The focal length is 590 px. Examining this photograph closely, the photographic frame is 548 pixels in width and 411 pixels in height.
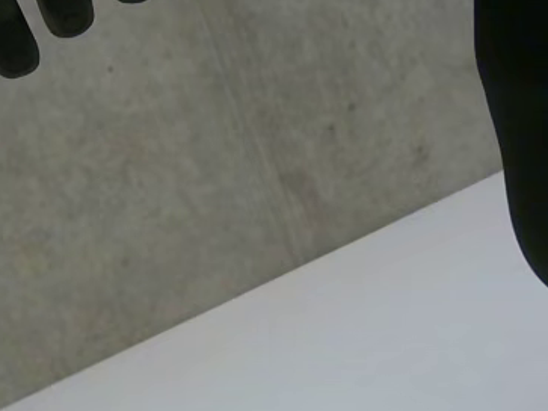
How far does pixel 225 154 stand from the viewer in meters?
0.73

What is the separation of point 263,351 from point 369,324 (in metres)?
0.11

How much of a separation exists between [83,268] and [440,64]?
539 millimetres

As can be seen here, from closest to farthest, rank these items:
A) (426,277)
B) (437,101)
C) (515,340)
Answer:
(515,340), (426,277), (437,101)

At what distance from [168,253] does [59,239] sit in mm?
130

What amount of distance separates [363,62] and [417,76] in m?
0.08

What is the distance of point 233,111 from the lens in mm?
730

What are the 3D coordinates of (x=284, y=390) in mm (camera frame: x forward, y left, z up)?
(519, -9, -162)

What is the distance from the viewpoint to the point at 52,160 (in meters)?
0.67

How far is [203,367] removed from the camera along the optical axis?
61.1 centimetres

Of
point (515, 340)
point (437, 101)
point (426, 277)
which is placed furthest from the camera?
point (437, 101)

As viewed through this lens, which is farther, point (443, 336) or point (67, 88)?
point (67, 88)

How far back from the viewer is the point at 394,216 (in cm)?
82.7

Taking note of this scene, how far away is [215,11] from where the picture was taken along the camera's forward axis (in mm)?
706

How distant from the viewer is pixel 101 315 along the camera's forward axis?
70.9 cm

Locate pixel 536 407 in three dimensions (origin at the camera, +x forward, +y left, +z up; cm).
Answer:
(40.3, -17.6, -13.5)

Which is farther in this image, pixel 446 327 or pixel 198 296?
pixel 198 296

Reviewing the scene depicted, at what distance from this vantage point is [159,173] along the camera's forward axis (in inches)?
27.93

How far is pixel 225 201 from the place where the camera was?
0.74 m

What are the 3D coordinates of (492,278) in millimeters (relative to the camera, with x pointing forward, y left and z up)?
(571, -207, -70)

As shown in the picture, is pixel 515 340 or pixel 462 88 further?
pixel 462 88

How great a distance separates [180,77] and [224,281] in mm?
260

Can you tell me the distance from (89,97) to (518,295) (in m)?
0.49
